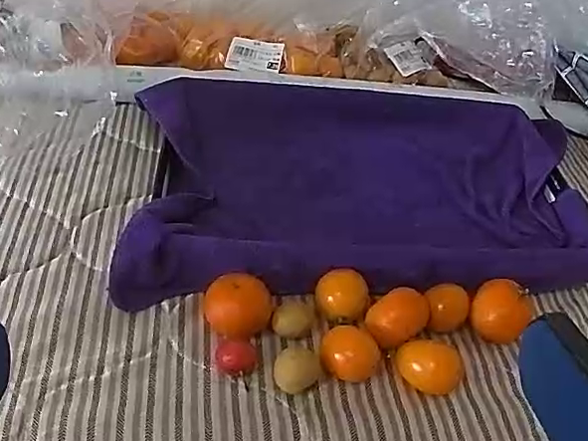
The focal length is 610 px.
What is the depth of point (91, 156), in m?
0.501
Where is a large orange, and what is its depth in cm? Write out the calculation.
Location: (235, 306)
Edge pixels: (201, 306), (272, 306)
Apparent size = 272 - 201 = 71 px
Actual size ≈ 4.3 cm
Depth = focal length × actual size / apparent size = 610 × 4.3 / 71 = 36.9 cm
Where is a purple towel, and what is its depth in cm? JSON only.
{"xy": [290, 185], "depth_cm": 48.5}
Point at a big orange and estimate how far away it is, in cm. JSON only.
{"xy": [500, 311], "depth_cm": 35.9}
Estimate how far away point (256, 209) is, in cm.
45.8
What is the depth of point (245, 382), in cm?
33.8
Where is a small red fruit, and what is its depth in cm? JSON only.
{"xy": [235, 355], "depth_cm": 33.7}
